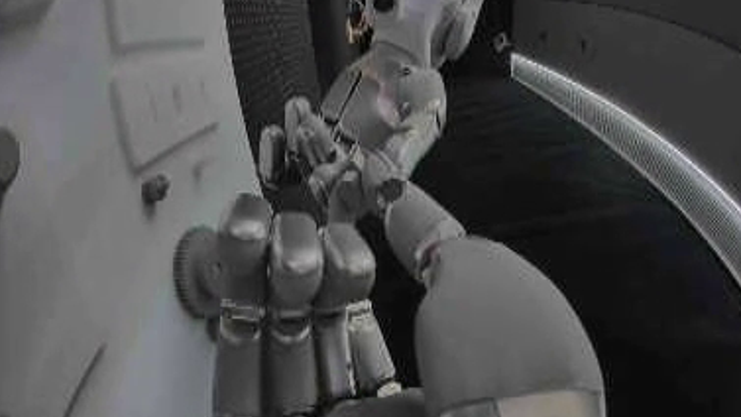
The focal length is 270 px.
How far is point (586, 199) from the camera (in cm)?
129.7
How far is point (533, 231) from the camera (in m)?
1.16
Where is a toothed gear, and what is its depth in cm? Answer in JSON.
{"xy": [197, 274], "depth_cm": 16.5}
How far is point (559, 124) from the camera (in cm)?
201.9
